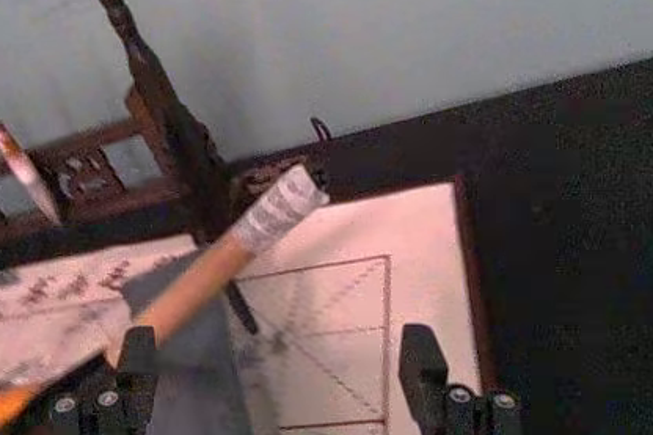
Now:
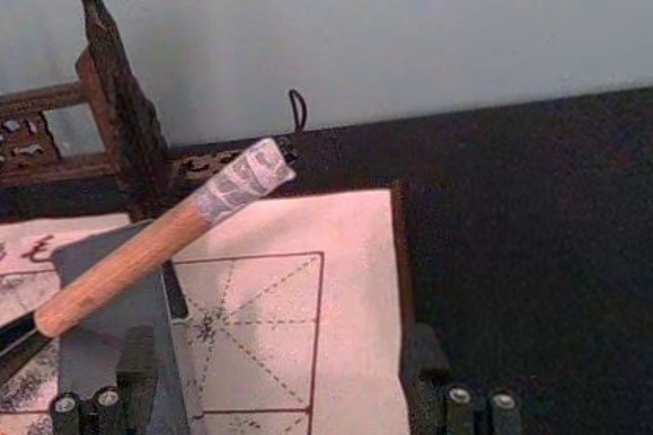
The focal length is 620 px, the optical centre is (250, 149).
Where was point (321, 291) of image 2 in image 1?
[388, 296]
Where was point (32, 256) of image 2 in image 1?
[110, 284]
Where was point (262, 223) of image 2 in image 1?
[327, 231]
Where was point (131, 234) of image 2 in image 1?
[192, 261]
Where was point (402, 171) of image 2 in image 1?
[464, 163]
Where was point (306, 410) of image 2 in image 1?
[382, 421]
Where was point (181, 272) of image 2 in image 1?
[249, 288]
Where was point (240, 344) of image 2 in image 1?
[312, 357]
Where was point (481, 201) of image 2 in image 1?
[548, 186]
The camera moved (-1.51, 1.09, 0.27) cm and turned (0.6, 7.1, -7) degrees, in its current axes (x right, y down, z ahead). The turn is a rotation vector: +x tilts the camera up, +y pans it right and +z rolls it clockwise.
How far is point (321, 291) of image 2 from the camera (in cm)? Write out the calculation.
Same point in image 1: (388, 296)
Lens distortion: small
Without the rotation = (388, 296) rotated by (-0.6, -7.1, 7) degrees = (291, 311)
Parallax in x = 291 - 321 = -30 px
Pixels from centre = 291 - 250 = 41 px
Depth = (focal length · move right - pixels from centre · move ahead) / parallax = (620 · (-1.51) - 41 · 0.27) / (-30) = (-936.2 - 11.07) / (-30) = -947.27 / (-30) = 31.6 cm
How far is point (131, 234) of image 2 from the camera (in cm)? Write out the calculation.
Same point in image 1: (192, 261)
Lens distortion: small
Without the rotation = (192, 261) rotated by (-0.6, -7.1, 7) degrees = (99, 257)
Parallax in x = 99 - 131 = -32 px
Pixels from centre = 99 - 250 = -151 px
Depth = (focal length · move right - pixels from centre · move ahead) / parallax = (620 · (-1.51) - (-151) · 0.27) / (-32) = (-936.2 - (-40.77)) / (-32) = -895.43 / (-32) = 28.0 cm
